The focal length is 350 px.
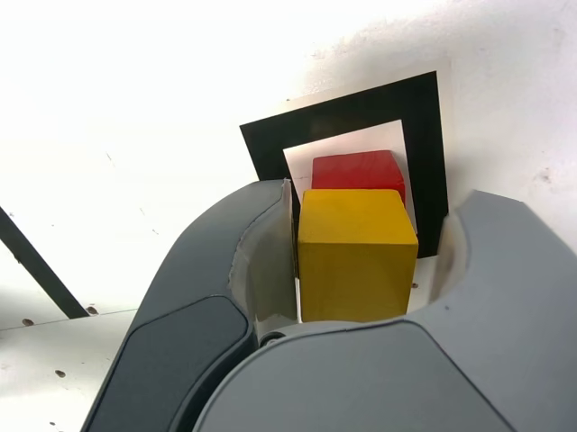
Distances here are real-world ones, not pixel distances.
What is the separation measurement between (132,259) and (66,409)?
0.233 m

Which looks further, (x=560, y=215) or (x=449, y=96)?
(x=560, y=215)

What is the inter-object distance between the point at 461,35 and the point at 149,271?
22.6 cm

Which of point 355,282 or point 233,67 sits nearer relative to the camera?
point 355,282

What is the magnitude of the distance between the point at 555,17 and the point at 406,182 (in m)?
0.092

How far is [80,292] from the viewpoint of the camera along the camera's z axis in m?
0.260

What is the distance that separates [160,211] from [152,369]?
0.165m

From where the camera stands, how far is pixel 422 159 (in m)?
0.183

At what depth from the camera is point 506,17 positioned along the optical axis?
5.81 inches

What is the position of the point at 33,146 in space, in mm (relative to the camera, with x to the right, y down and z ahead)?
(-145, -41, 201)

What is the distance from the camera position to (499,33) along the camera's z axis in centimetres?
15.1

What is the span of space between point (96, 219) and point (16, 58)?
0.313 feet

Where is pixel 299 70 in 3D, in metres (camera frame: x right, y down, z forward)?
(0.007, -0.069, 0.166)

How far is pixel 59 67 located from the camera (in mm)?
176

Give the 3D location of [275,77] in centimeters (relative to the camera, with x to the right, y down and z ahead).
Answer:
(-0.5, -6.7, 16.9)

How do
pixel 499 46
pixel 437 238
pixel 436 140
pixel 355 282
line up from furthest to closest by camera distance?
pixel 437 238
pixel 436 140
pixel 499 46
pixel 355 282

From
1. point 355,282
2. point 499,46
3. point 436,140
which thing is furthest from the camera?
point 436,140

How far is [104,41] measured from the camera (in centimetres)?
16.8

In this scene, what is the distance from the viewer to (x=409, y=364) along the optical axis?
0.054m

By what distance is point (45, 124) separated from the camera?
19.3 cm

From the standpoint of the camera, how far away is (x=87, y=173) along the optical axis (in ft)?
0.678

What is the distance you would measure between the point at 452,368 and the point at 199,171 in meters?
0.171

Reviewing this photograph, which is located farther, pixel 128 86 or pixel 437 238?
pixel 437 238
